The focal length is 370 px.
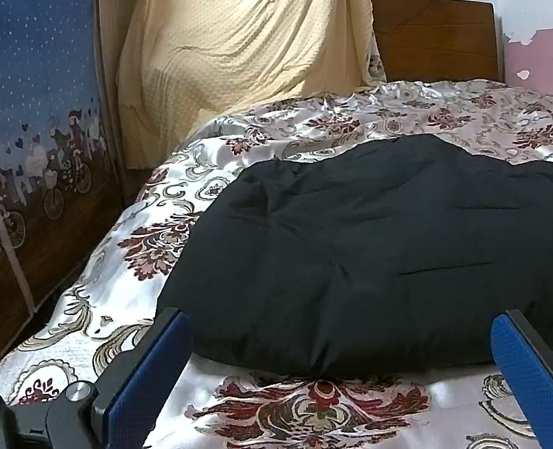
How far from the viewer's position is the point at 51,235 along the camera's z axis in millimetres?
934

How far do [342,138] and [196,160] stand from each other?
350mm

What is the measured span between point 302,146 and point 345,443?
703 millimetres

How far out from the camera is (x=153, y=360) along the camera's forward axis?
9.2 cm

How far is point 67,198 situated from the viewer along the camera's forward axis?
1009mm

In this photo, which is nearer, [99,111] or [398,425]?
[398,425]

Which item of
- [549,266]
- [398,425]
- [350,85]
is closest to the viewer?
[398,425]

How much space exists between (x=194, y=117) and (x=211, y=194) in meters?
0.897

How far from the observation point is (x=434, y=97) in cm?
146.4

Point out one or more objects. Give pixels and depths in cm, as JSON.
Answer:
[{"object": "folded black garment", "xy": [427, 246], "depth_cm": 26.7}, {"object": "bed", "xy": [348, 446], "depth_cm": 16.5}]

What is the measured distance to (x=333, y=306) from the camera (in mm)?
257

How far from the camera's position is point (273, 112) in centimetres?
113.5

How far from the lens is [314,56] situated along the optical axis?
1415 millimetres

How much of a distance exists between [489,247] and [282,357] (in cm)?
17.5

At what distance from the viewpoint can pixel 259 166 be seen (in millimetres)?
475

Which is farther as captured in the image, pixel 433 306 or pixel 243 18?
pixel 243 18

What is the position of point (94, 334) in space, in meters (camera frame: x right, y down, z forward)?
(-0.166, 0.098, 0.296)

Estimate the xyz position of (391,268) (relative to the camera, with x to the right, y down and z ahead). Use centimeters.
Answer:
(8.3, 3.3, 26.3)
